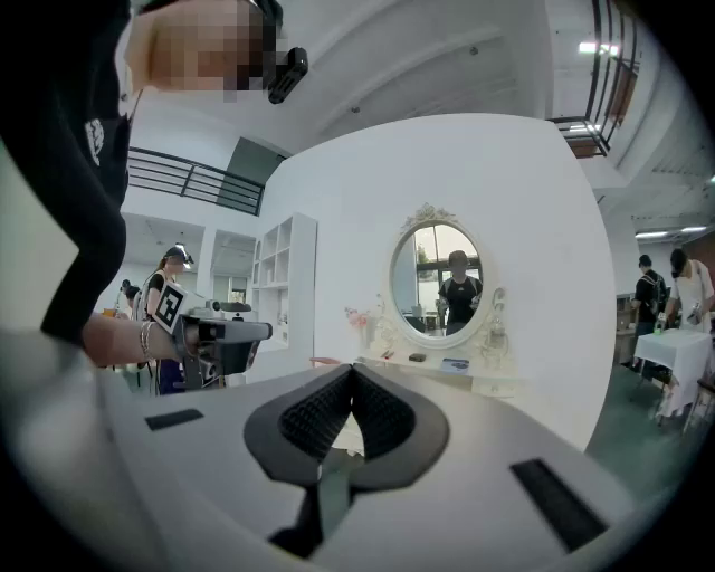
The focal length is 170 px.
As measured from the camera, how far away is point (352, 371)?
0.102 meters

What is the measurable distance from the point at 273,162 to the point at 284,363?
4356mm

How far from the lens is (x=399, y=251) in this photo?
93.1cm

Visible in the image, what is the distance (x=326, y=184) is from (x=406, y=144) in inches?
33.42

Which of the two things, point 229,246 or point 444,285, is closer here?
point 444,285

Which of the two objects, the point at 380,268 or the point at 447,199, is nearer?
the point at 447,199

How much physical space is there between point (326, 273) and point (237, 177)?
10.736 ft

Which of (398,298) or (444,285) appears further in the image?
(398,298)

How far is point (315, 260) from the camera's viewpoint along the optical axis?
4.917 feet

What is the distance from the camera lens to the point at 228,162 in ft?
8.325

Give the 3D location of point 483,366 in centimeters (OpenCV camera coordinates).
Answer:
(51.8, 33.8, 55.0)

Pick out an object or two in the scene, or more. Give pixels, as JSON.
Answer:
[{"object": "mirror", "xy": [436, 278]}]

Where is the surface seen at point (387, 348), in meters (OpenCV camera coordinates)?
(0.173, 0.353, 0.888)

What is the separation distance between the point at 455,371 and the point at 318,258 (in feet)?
4.248

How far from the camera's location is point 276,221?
2.243 metres

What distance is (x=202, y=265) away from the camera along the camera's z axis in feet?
7.196

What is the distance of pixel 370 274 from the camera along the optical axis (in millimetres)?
1089

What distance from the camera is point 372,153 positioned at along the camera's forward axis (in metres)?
1.151
